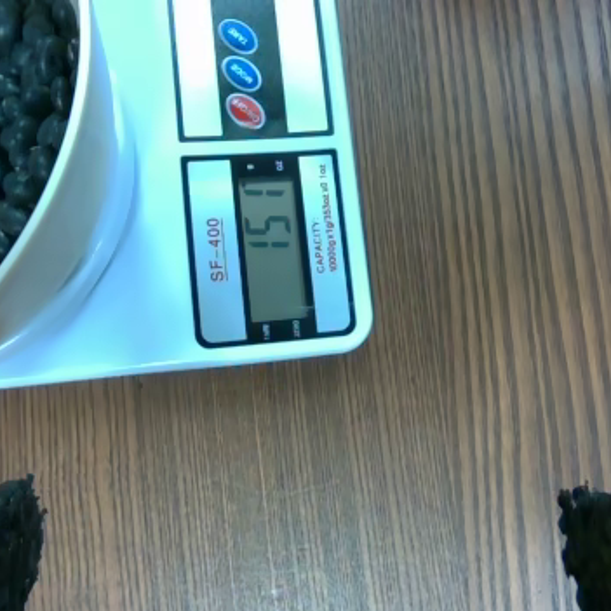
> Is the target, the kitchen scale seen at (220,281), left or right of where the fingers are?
Left.
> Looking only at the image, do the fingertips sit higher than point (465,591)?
Yes.
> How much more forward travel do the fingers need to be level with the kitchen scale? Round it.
About 0.11 metres.
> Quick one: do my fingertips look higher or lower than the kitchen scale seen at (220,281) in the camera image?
Lower.
